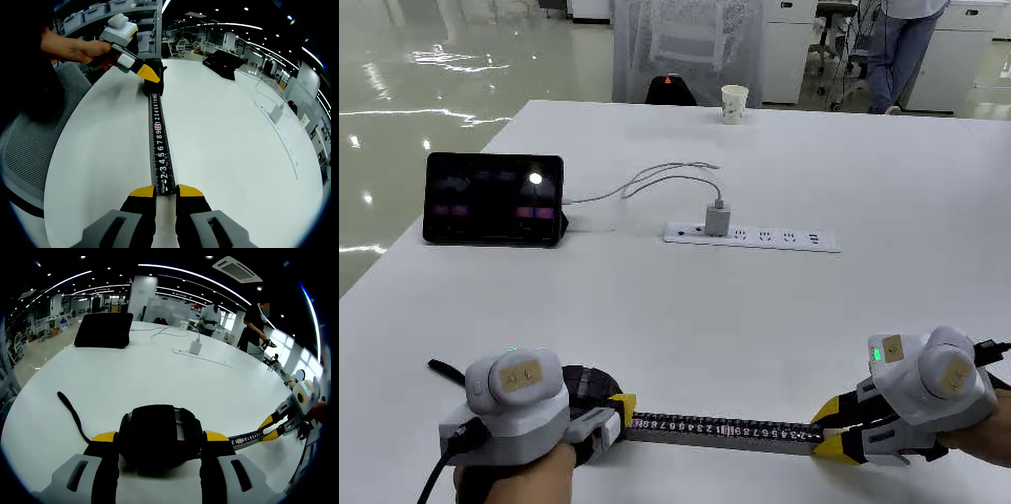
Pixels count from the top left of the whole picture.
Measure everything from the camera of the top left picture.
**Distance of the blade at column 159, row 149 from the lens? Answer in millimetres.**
Roughly 146 millimetres from the viewpoint.

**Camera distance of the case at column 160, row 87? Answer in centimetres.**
It's roughly 24 centimetres from the lens.

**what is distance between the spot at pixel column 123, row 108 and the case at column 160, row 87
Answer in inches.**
I get 4 inches.

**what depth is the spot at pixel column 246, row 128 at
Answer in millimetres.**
207 millimetres from the camera.

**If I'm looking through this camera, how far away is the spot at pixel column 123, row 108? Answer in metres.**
Roughly 0.23 metres from the viewpoint.

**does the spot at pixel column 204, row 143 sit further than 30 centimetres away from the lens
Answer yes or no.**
No

